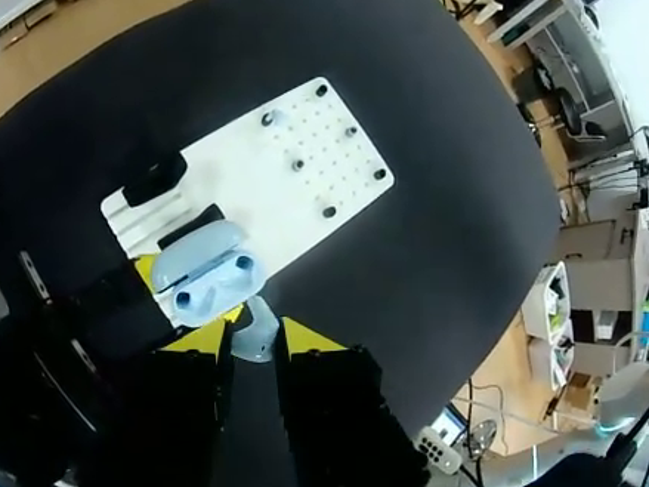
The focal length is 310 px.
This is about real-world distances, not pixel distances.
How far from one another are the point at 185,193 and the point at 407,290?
0.917 feet

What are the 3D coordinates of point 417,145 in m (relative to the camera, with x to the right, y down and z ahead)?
(0.129, -0.126, 0.395)

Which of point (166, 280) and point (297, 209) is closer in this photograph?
point (166, 280)

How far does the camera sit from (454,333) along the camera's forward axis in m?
0.409

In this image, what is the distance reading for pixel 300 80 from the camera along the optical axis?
0.339m

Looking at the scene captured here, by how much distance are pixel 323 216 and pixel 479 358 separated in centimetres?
34.6

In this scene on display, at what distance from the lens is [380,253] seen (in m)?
0.366

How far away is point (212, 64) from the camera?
0.302 meters

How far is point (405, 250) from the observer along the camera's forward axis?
0.379 metres

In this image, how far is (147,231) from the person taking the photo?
269 mm

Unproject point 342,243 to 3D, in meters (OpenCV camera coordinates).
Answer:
(0.020, 0.000, 0.348)

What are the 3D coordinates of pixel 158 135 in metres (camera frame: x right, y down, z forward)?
(-0.171, -0.112, 0.281)

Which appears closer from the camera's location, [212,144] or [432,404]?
[212,144]

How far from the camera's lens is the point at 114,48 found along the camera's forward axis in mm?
257

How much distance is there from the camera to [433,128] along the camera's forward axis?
1.340 feet

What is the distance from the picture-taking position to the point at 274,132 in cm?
31.9

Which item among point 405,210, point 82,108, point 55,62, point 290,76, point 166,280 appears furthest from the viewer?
point 55,62

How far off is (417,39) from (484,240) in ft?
1.091

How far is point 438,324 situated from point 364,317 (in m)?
0.119

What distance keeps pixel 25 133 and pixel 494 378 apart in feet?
6.700

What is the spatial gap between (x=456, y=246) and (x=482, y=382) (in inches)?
57.70

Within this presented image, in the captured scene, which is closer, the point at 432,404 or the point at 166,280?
the point at 166,280

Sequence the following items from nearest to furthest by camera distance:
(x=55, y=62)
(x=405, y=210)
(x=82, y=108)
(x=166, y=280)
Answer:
(x=166, y=280) → (x=82, y=108) → (x=405, y=210) → (x=55, y=62)
